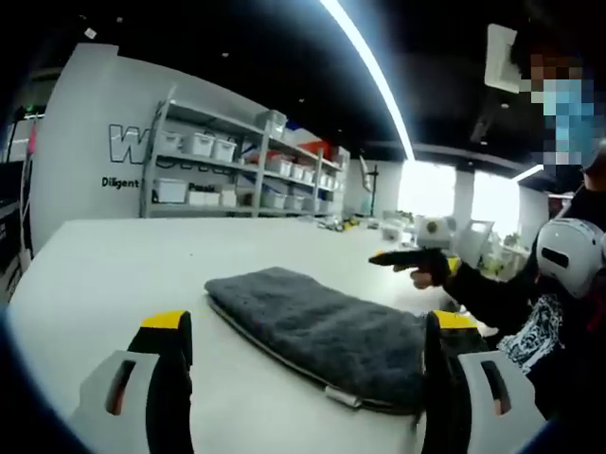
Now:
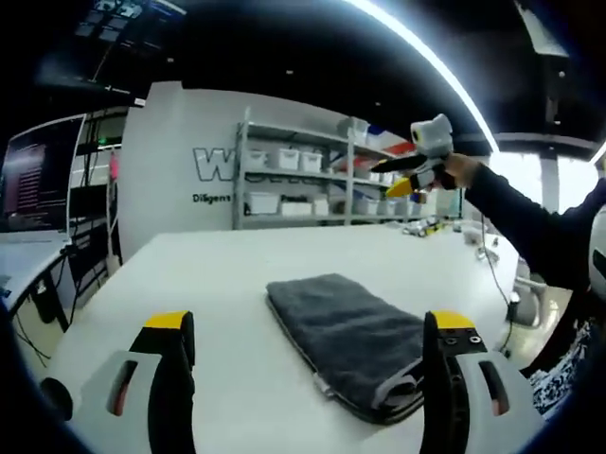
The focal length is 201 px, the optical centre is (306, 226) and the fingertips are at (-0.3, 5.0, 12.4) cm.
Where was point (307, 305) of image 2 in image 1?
[268, 305]
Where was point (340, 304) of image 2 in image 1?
[303, 300]
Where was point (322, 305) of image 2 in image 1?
[284, 303]
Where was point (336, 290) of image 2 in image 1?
[288, 285]
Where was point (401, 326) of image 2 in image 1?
[379, 317]
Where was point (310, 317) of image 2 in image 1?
[283, 318]
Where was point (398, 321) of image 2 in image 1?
[373, 312]
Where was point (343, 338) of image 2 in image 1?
[336, 338]
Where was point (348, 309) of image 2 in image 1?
[318, 305]
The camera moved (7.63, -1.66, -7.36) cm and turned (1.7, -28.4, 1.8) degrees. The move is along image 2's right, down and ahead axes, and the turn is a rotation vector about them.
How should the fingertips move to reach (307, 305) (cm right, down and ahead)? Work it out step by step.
In image 1: (268, 305)
Lens distortion: small
Corrected for the turn = (268, 305) rotated by (-1.7, 28.4, -1.8) degrees = (373, 315)
Shift in x = 373 - 307 = 66 px
Pixels from centre = 373 - 306 = 67 px
Depth = (focal length * move right - pixels from centre * move ahead) / shift = (201 * 7.63 - 67 * (-7.36)) / 66 = (1533.63 - (-493.12)) / 66 = 2026.75 / 66 = 30.7 cm
Right of the camera ≈ 0.1 cm
Down from the camera ≈ 12.8 cm
From the fingertips = (right, down, depth) - fingertips = (0.1, 12.8, 30.7) - (-0.3, 5.0, 12.4) = (0.4, 7.8, 18.3) cm
Between the fingers? no
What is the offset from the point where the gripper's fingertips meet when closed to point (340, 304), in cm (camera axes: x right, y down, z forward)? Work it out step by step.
In image 1: (303, 300)
Lens distortion: small
Corrected for the turn = (303, 300) rotated by (-1.7, 28.4, -1.8) degrees = (414, 316)
Shift in x = 414 - 340 = 74 px
Pixels from centre = 414 - 306 = 108 px
Depth = (focal length * move right - pixels from centre * move ahead) / shift = (201 * 7.63 - 108 * (-7.36)) / 74 = (1533.63 - (-794.88)) / 74 = 2328.51 / 74 = 31.5 cm
Right of the camera ≈ 5.7 cm
Down from the camera ≈ 12.9 cm
From the fingertips = (right, down, depth) - fingertips = (5.7, 12.9, 31.5) - (-0.3, 5.0, 12.4) = (6.0, 7.9, 19.1) cm
Between the fingers? no
